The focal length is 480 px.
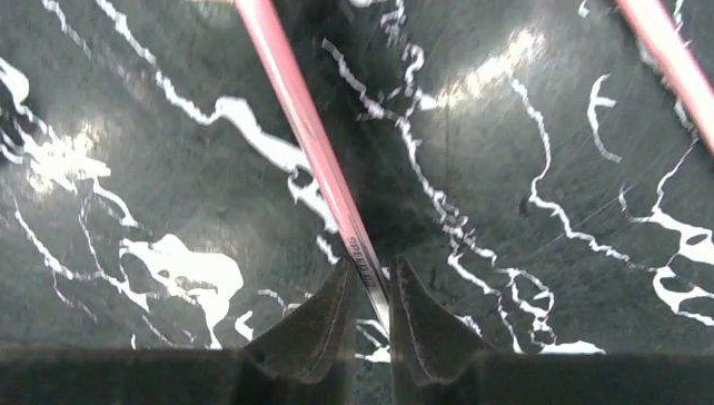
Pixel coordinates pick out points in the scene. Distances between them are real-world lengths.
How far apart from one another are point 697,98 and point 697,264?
0.068 m

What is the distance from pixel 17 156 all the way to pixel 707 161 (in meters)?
0.202

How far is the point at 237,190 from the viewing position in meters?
0.146

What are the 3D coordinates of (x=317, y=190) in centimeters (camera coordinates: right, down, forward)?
(-1.2, -0.4, 14.5)

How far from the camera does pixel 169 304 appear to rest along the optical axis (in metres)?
0.170

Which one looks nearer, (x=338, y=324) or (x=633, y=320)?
(x=338, y=324)

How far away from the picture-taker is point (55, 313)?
0.565ft

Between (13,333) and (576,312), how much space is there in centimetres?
20.4

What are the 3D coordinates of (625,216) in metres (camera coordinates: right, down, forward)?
(0.086, 0.004, 0.149)

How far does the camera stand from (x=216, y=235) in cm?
15.4

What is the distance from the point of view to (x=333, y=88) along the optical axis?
12.9 cm

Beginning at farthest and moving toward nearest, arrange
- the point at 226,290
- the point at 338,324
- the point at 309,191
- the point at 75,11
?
the point at 226,290 > the point at 309,191 > the point at 75,11 > the point at 338,324

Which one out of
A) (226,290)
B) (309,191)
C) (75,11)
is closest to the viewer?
(75,11)

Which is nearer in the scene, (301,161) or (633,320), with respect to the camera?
(301,161)

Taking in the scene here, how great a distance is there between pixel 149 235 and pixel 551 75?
0.129m

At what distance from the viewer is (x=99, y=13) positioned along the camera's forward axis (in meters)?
0.120

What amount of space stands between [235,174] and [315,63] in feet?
0.134

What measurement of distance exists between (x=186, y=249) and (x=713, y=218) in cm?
17.0

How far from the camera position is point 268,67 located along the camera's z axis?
0.386 feet

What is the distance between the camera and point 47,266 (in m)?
0.162

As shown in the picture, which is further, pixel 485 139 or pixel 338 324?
pixel 485 139

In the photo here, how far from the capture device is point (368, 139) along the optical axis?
0.137 metres

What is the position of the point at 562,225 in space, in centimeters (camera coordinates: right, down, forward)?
(6.6, 0.7, 15.1)
